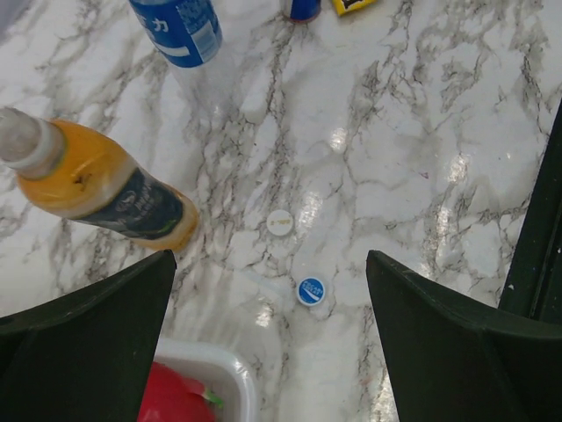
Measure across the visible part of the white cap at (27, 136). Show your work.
True span ≈ 2.9 cm
Edge pixels: (27, 114), (27, 168)
Span in the image = 168 - 114 = 54 px
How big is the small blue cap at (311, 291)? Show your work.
True span ≈ 2.8 cm
Edge pixels: (297, 296), (323, 287)
Span in the image = sqrt((323 - 297)^2 + (296 - 287)^2) = 28 px
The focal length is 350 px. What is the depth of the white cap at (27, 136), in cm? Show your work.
Depth = focal length * true span / span in the image = 350 * 2.9 / 54 = 18.8 cm
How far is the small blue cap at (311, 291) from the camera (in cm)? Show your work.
Depth = focal length * true span / span in the image = 350 * 2.8 / 28 = 35.0 cm
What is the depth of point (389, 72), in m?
0.408
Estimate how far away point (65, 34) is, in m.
0.467
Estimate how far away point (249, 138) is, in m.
0.402
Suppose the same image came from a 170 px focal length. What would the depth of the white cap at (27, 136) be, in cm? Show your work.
Depth = focal length * true span / span in the image = 170 * 2.9 / 54 = 9.1 cm
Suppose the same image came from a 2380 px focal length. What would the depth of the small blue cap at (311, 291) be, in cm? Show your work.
Depth = focal length * true span / span in the image = 2380 * 2.8 / 28 = 238.0 cm
